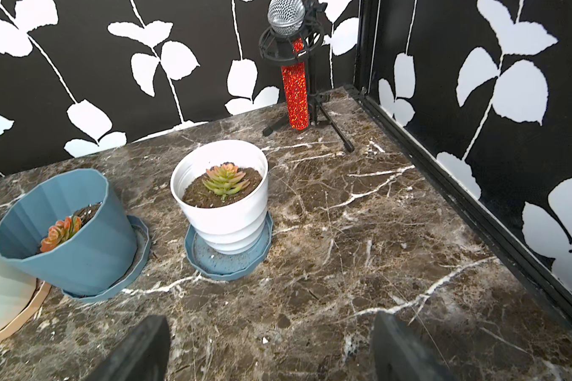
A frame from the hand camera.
Comparing the blue saucer at pixel (221, 267) and the white pot at pixel (230, 226), the smaller distance from the camera belongs to the white pot.
From the image, the width of the white pot at pixel (230, 226) is estimated at 12.5 cm.
The blue saucer at pixel (221, 267) lies at a distance from the white pot at pixel (230, 226) of about 8.9 cm.
